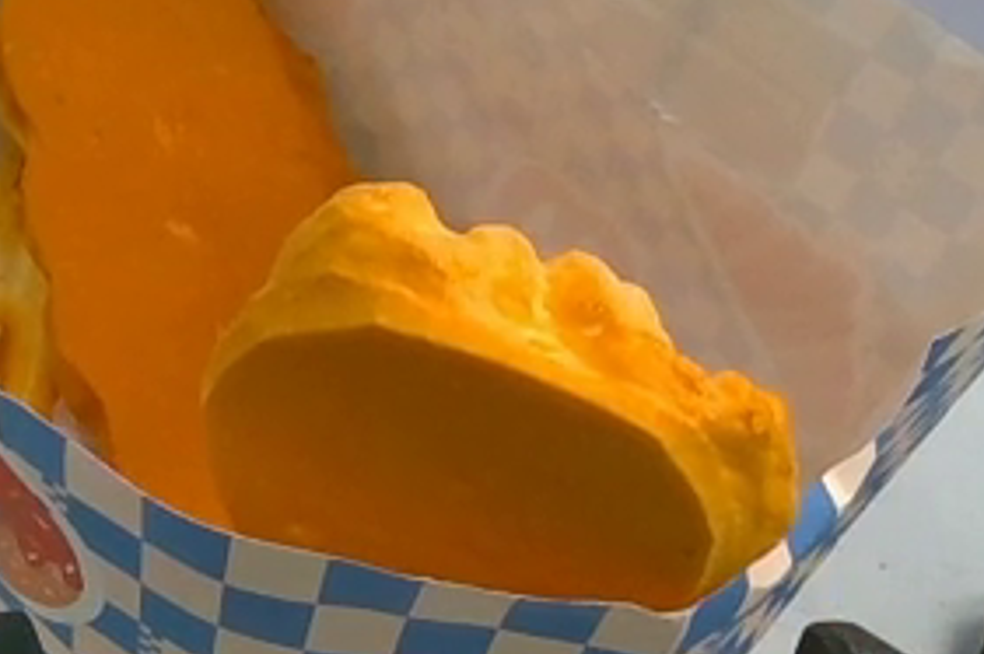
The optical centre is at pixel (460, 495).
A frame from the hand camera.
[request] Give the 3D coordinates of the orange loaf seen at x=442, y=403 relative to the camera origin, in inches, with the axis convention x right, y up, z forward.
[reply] -0.1, 0.4, 6.0
